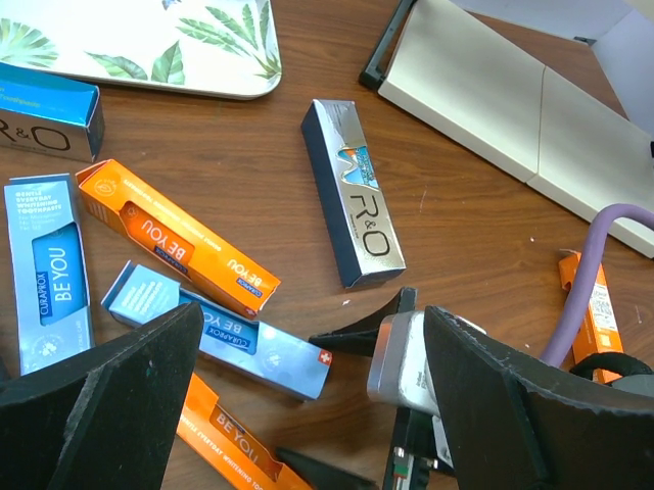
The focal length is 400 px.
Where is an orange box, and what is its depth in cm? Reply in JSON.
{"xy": [117, 196], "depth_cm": 29.1}
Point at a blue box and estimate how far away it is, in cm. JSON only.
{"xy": [276, 357], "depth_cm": 29.1}
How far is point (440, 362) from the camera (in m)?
0.13
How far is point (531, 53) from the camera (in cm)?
69.0
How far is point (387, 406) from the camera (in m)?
0.34
